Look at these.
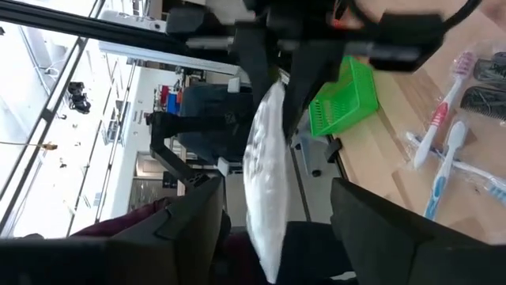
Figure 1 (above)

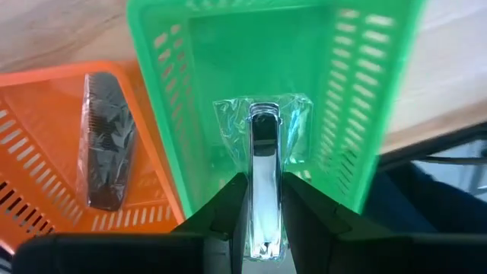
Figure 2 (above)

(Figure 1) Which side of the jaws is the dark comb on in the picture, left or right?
right
